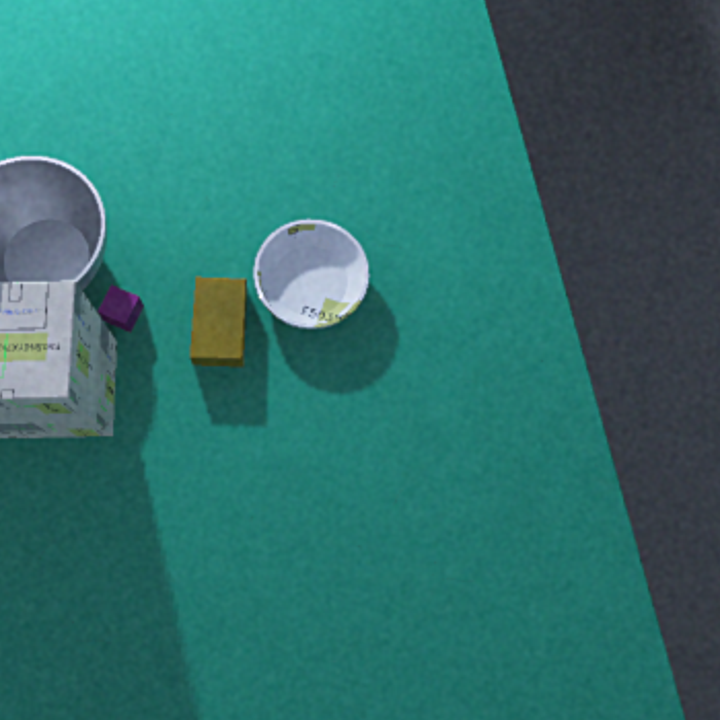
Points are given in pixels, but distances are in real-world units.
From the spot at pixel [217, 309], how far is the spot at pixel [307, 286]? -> 7.5 cm
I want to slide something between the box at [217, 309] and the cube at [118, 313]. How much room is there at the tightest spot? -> 4.1 cm
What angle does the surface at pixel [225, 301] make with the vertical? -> 90°
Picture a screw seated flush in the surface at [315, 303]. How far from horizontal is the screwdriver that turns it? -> 89°
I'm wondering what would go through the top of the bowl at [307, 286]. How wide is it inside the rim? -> 8.2 cm
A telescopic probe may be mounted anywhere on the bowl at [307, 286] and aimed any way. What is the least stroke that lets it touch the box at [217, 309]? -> 0.6 cm
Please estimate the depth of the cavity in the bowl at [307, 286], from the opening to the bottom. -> 1.9 cm
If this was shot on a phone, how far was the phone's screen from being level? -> 15°
